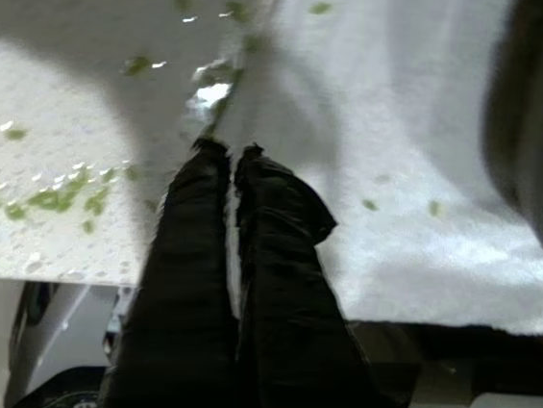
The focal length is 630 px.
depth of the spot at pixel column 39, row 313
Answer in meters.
1.074 meters from the camera.

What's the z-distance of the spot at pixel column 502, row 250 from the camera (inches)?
That's 16.4 inches.

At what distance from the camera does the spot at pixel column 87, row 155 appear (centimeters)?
The depth is 28.9 centimeters.

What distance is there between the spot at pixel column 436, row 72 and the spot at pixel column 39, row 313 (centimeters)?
About 92.5 centimeters, straight-line.

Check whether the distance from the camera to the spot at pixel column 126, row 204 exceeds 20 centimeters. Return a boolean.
True

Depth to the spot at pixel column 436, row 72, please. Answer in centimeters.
The camera is 34.0 centimeters from the spot at pixel column 436, row 72.

